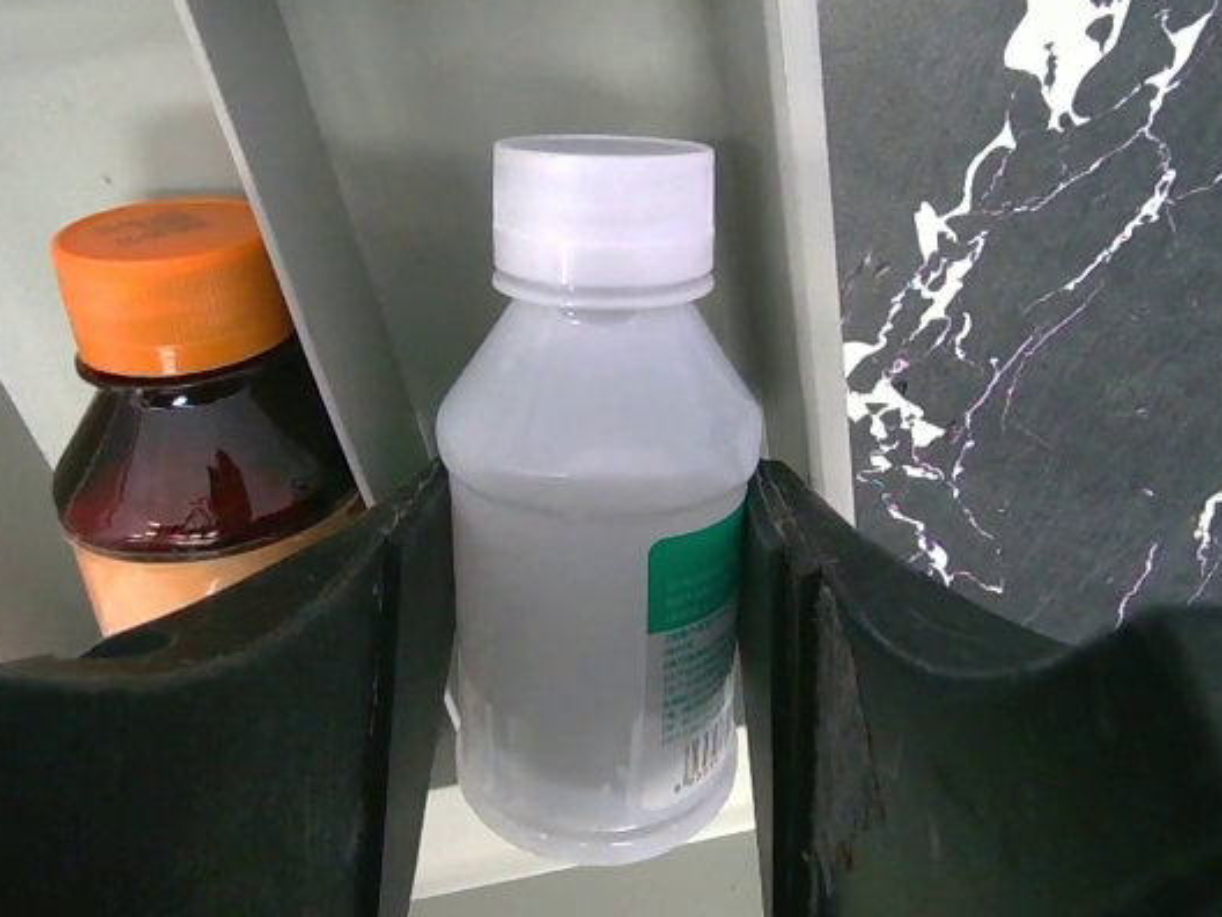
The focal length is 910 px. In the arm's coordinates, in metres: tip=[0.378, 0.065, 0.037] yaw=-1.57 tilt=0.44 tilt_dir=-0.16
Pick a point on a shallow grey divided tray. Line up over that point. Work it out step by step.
Shallow grey divided tray: pixel (304, 19)
Going straight down, the gripper lands at: (602, 472)
Offset right in the image ≈ -0.043 m
Offset up in the image ≈ 0.068 m
Image right, in the arm's axes = (cos(yaw), sin(yaw)) = (cos(-1.57), sin(-1.57)) = (0.001, -1.000)
Image up, in the arm's axes = (-sin(yaw), cos(yaw)) = (1.000, 0.001)
Move = offset right × image right + offset up × image up = -0.043 × (0.001, -1.000) + 0.068 × (1.000, 0.001) = (0.068, 0.043) m
New position = tip + move = (0.378, 0.065) + (0.068, 0.043) = (0.446, 0.108) m
Distance to move = √(0.068² + 0.043²) = 0.080 m
Already lined up (within 0.02 m)? 0.080 ≥ 0.02, so no
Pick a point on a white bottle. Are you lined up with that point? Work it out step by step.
White bottle: pixel (600, 429)
Going straight down, the gripper lands at: (602, 472)
Offset right in the image ≈ -0.002 m
Offset up in the image ≈ 0.026 m
Image right, in the arm's axes = (cos(yaw), sin(yaw)) = (cos(-1.57), sin(-1.57)) = (0.001, -1.000)
Image up, in the arm's axes = (-sin(yaw), cos(yaw)) = (1.000, 0.001)
Move = offset right × image right + offset up × image up = -0.002 × (0.001, -1.000) + 0.026 × (1.000, 0.001) = (0.026, 0.002) m
New position = tip + move = (0.378, 0.065) + (0.026, 0.002) = (0.404, 0.067) m
Distance to move = √(0.026² + 0.002²) = 0.026 m
Lined up (within 0.02 m)? 0.026 ≥ 0.02, so no
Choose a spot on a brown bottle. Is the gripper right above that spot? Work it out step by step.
Brown bottle: pixel (200, 471)
Going straight down, the gripper lands at: (602, 472)
Offset right in the image ≈ -0.055 m
Offset up in the image ≈ 0.014 m
Image right, in the arm's axes = (cos(yaw), sin(yaw)) = (cos(-1.57), sin(-1.57)) = (0.001, -1.000)
Image up, in the arm's axes = (-sin(yaw), cos(yaw)) = (1.000, 0.001)
Move = offset right × image right + offset up × image up = -0.055 × (0.001, -1.000) + 0.014 × (1.000, 0.001) = (0.014, 0.055) m
New position = tip + move = (0.378, 0.065) + (0.014, 0.055) = (0.392, 0.120) m
Distance to move = √(0.014² + 0.055²) = 0.057 m
Lined up (within 0.02 m)? 0.057 ≥ 0.02, so no
